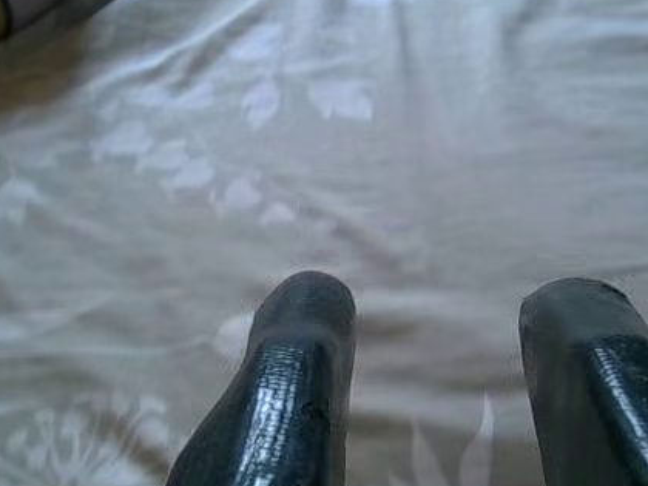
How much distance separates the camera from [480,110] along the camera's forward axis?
0.313 meters

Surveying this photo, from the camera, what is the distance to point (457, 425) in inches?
8.54

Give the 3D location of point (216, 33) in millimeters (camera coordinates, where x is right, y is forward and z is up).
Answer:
(-63, 385, 124)

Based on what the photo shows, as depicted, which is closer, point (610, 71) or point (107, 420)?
point (107, 420)

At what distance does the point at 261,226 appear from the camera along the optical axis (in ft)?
0.938

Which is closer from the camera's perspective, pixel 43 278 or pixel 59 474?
pixel 59 474

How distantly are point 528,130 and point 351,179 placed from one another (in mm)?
91

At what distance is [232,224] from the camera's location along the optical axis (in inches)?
11.39

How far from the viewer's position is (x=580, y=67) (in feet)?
1.059

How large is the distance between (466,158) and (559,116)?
5.4cm

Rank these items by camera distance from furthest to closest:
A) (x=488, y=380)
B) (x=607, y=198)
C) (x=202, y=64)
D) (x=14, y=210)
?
(x=202, y=64) > (x=14, y=210) > (x=607, y=198) > (x=488, y=380)

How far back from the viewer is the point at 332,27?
0.376 meters

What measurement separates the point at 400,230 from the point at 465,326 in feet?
0.181

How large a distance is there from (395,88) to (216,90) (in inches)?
3.85

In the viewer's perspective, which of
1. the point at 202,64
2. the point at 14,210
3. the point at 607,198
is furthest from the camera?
the point at 202,64

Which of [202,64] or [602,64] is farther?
[202,64]

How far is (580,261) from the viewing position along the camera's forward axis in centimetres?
24.8

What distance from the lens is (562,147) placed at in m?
0.289

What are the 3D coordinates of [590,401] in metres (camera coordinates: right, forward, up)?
(0.029, 0.065, -0.017)

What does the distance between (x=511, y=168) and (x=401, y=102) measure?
0.072 metres

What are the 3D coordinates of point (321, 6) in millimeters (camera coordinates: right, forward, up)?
(-1, 389, 144)

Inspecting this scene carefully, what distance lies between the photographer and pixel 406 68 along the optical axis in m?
0.342

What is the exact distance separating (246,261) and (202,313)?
0.098 feet
